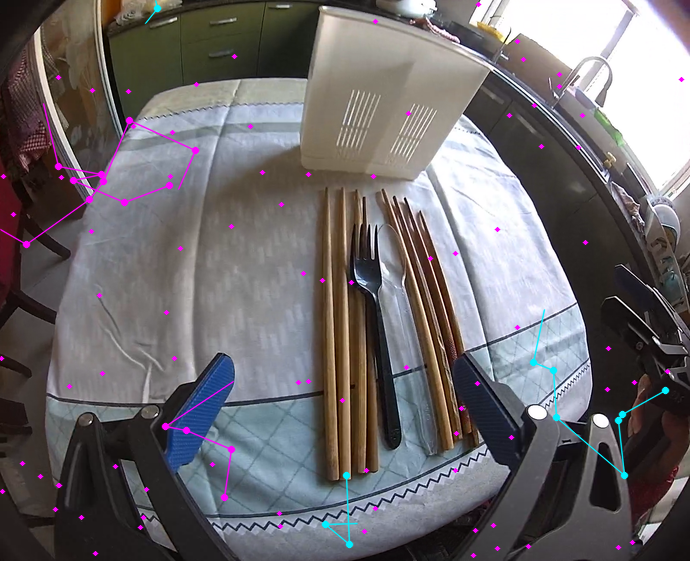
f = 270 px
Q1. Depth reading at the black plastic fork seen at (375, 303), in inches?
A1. Its depth is about 7.5 inches.

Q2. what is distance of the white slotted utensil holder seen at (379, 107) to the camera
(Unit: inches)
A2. 7.0 inches or so.

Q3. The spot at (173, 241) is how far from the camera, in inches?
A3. Roughly 7.1 inches from the viewpoint.

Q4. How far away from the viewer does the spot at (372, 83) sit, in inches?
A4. 6.2 inches or so.

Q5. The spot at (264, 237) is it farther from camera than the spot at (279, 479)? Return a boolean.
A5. true

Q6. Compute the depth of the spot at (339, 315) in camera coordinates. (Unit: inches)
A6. Roughly 7.3 inches from the viewpoint.

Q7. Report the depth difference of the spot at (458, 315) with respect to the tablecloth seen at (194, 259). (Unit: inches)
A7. The spot at (458, 315) is farther by 1.3 inches.

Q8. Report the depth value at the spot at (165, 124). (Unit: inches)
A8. Approximately 9.2 inches.

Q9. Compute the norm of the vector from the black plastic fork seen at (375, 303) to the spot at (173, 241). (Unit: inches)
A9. The distance is about 6.6 inches.

